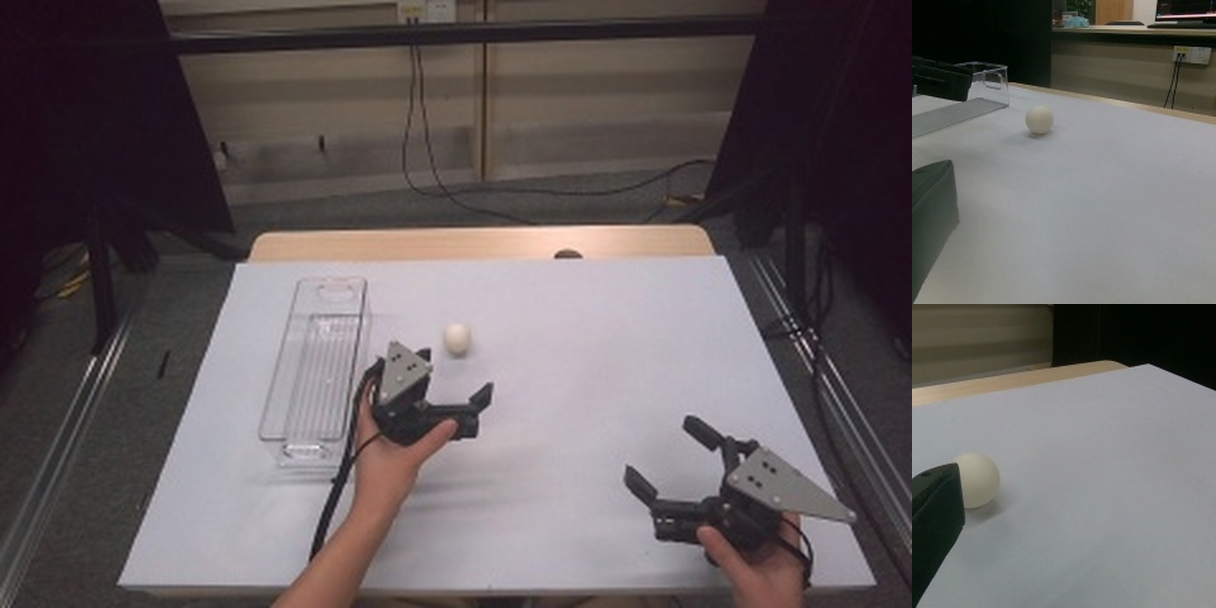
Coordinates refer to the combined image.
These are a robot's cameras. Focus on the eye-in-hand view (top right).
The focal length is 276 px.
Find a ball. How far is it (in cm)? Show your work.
Location: (1039, 118)
Edges: (1035, 106), (1044, 134)
Size in pixels = sqrt((1044 - 1035)**2 + (134 - 106)**2) = 29 px
True size ~ 4.1 cm
Distance from the camera = focal length * true size / size in pixels = 276 * 4.1 / 29 = 39.0 cm
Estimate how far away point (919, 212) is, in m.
0.067
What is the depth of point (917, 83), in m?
0.219
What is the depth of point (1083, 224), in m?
0.228
